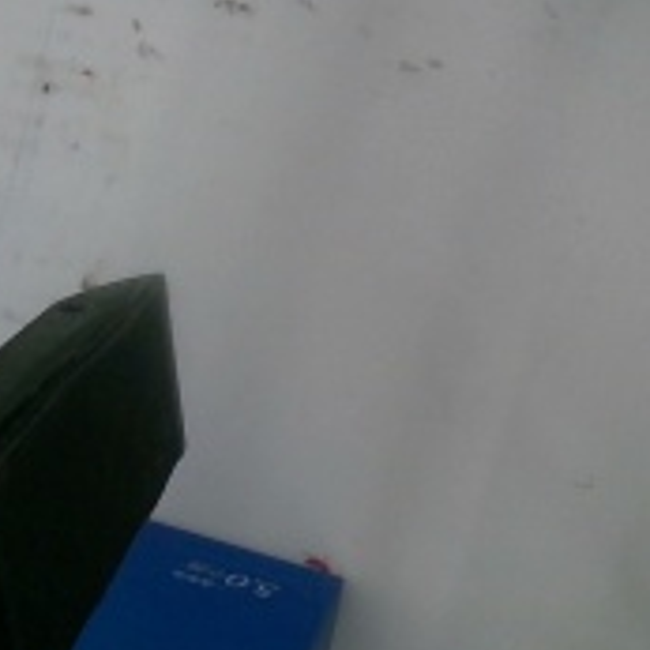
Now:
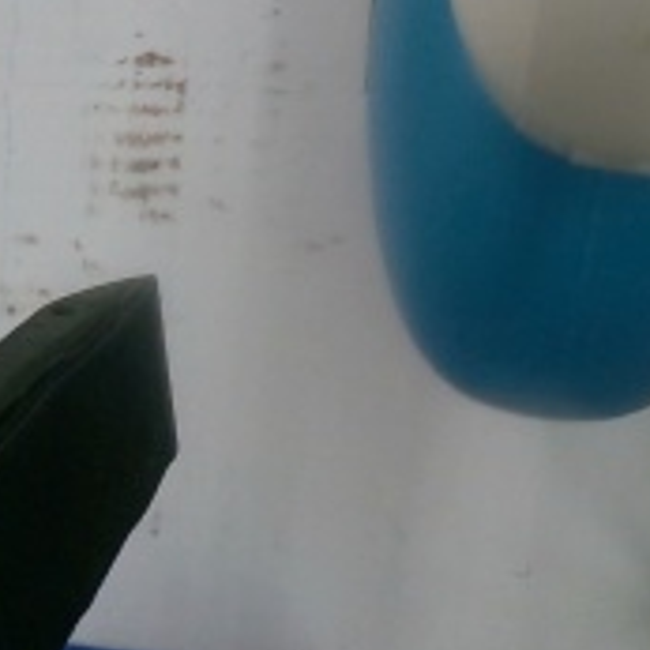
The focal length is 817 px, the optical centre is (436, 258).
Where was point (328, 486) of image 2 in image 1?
[377, 346]
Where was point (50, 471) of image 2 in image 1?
on the gripper
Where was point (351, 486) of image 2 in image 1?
[403, 350]
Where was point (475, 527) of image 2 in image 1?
[540, 420]
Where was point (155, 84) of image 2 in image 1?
out of view
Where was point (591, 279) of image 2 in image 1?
moved
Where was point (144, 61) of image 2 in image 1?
out of view
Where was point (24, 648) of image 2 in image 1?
on the gripper
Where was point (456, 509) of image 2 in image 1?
[521, 395]
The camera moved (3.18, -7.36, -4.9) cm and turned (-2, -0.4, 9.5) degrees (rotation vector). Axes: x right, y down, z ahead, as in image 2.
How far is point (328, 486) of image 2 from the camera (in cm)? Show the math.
Same point in image 1: (377, 346)
Lens distortion: small
Without the rotation = (377, 346) rotated by (2, 0.4, -9.5) degrees = (396, 325)
Parallax in y = 325 - 486 = -161 px
Pixels from centre = 325 - 258 = 67 px
Depth = (focal length * move down - pixels from centre * move ahead) / parallax = (817 * (-7.36) - 67 * (-4.9)) / (-161) = (-6013.12 - (-328.3)) / (-161) = -5684.82 / (-161) = 35.3 cm
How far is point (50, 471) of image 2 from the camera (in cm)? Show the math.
Same point in image 1: it moves with the camera, so can't triangulate
Depth ≈ 7.2 cm
